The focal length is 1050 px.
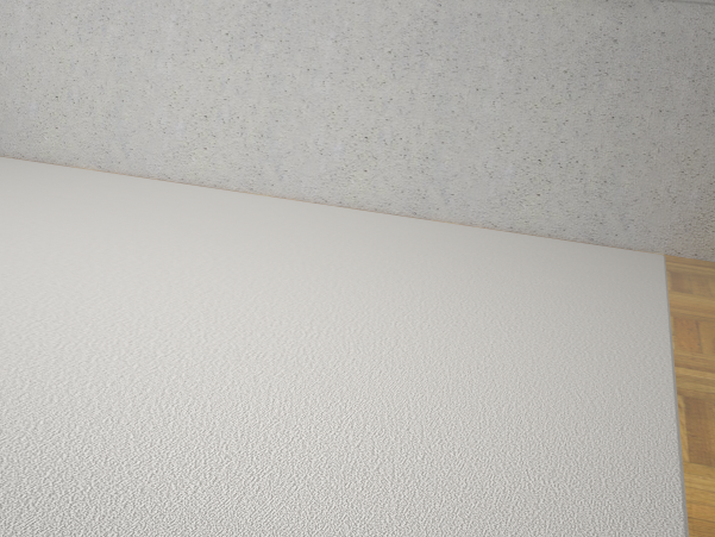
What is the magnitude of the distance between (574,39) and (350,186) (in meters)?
1.33

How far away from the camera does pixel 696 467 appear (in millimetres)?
2052

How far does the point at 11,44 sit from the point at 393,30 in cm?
215

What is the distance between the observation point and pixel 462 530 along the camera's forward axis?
1651 millimetres

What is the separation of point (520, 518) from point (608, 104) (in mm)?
3522

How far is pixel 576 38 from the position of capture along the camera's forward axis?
4.90m

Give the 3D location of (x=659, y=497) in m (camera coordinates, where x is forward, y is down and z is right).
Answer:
(1.87, 0.40, 0.53)

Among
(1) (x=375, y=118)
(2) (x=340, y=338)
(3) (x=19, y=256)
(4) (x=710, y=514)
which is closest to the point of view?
(4) (x=710, y=514)

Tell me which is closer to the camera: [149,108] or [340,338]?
[340,338]

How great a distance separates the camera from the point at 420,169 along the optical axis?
521 centimetres

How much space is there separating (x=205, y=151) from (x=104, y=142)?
587 millimetres

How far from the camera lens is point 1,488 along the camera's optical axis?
5.32ft

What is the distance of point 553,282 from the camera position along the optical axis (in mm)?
3861

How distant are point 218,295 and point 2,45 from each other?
337 cm

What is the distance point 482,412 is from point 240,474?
65 centimetres

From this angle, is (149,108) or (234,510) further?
(149,108)

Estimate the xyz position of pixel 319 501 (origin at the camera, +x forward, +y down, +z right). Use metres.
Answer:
(1.70, 0.36, -0.06)

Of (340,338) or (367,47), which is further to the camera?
(367,47)

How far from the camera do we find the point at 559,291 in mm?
3708

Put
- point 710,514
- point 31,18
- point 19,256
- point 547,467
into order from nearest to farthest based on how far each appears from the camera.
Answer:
1. point 710,514
2. point 547,467
3. point 19,256
4. point 31,18

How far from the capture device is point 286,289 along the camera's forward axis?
3.22 m

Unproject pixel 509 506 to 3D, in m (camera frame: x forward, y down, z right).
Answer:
(1.76, 0.39, 0.25)

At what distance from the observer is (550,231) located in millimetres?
5076
